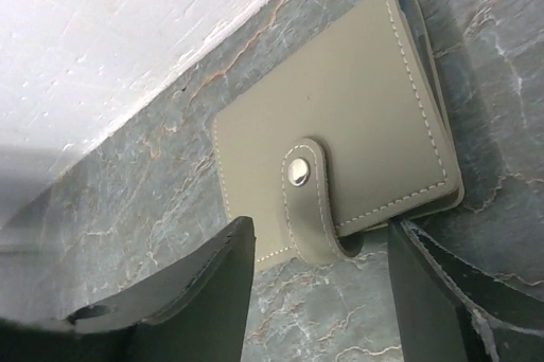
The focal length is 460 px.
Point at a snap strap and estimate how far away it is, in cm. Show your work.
Pixel: (312, 198)
Edges: (287, 153), (334, 262)
Apparent size = √((334 - 287)² + (262 - 153)²) = 119 px
True size ≈ 4.1 cm
Depth = focal length × true size / apparent size = 460 × 4.1 / 119 = 15.8 cm
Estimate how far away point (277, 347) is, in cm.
19.3
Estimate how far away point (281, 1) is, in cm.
21.6
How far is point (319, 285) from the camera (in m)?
0.18
